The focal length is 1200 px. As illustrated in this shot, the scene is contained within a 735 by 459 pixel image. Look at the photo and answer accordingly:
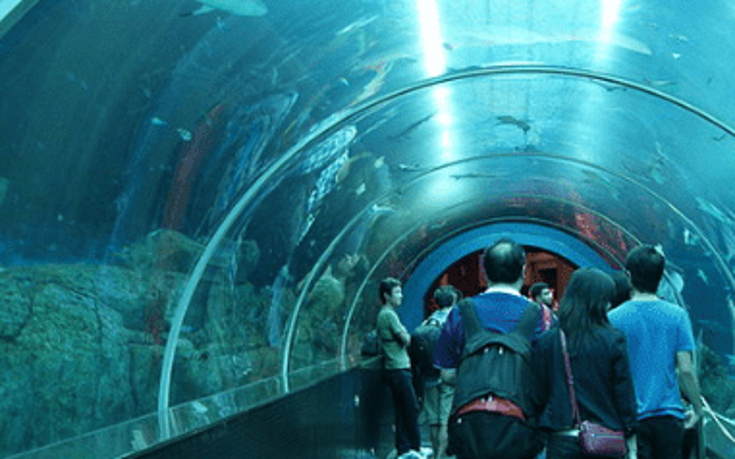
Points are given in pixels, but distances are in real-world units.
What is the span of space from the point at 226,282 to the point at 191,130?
9.17 ft

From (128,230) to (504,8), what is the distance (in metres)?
3.20

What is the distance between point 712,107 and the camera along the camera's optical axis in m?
10.1

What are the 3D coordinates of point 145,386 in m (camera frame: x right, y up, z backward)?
(-1.51, -1.07, -8.29)

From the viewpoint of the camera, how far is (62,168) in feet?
21.0

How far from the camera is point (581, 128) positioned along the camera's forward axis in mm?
13828

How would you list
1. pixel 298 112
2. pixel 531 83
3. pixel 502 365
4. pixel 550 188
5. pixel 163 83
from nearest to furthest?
pixel 502 365, pixel 163 83, pixel 298 112, pixel 531 83, pixel 550 188

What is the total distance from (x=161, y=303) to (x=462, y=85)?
14.6 feet

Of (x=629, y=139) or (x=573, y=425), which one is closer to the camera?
(x=573, y=425)

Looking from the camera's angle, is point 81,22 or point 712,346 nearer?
point 81,22

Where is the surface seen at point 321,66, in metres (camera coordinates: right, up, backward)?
(-0.34, 1.24, -9.17)

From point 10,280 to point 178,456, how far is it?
1.42m

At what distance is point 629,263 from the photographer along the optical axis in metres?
6.65

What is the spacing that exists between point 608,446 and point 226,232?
4.74 m

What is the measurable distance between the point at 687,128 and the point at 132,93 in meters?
6.33

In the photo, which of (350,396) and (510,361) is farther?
(350,396)

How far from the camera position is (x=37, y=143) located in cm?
598

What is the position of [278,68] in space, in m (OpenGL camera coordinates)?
(-0.63, 1.15, -8.63)

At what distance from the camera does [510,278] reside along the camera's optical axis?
19.8 ft

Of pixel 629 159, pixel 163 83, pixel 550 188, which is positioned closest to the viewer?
pixel 163 83

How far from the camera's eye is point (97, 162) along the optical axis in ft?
22.4

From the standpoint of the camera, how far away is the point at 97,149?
6.76 m

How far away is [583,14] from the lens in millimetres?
8859
